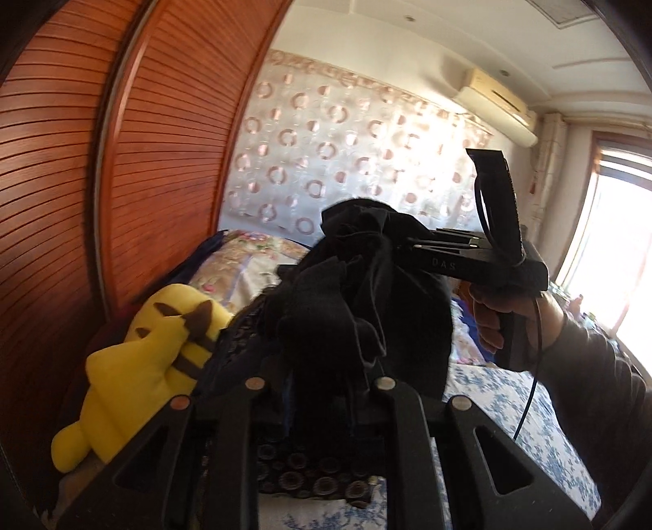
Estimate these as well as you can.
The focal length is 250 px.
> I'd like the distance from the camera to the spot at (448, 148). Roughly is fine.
172 centimeters
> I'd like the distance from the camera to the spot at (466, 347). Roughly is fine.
96 centimeters
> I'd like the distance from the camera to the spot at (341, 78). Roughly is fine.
153 centimeters
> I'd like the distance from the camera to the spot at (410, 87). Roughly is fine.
154 centimeters
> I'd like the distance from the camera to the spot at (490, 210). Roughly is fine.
16 centimeters
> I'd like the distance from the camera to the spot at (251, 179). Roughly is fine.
186 centimeters
